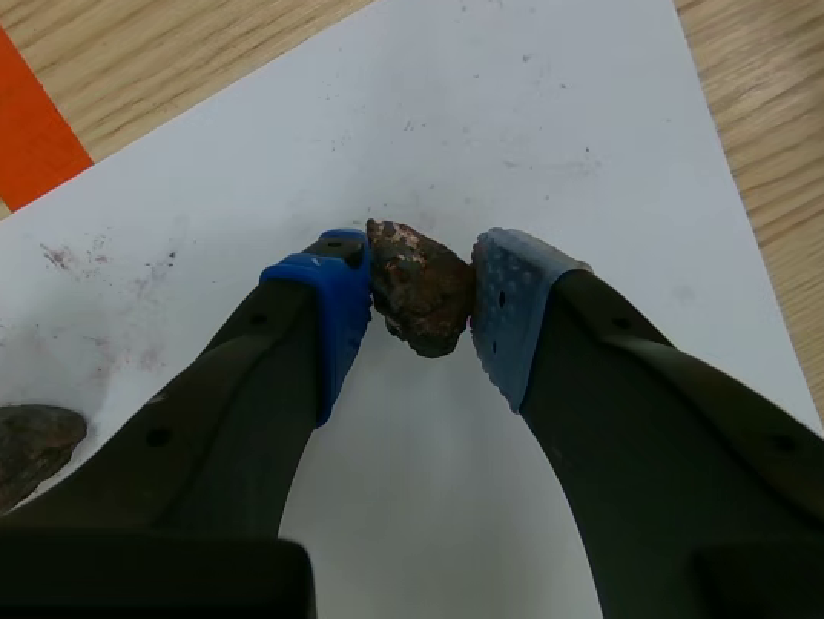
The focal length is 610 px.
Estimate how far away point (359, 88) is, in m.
0.122
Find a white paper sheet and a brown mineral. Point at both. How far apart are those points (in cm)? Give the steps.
White paper sheet: pixel (516, 89), depth ≈ 12.4 cm
Brown mineral: pixel (421, 281), depth ≈ 13.1 cm
Offset across the image ≈ 4.4 cm
Depth offset = 13.1 - 12.4 = 0.7 cm
Distance = √(offset across the image² + depth offset²) = √(4.4² + 0.7²) = 4.5 cm
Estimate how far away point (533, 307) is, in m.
0.110
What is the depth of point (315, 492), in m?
0.146
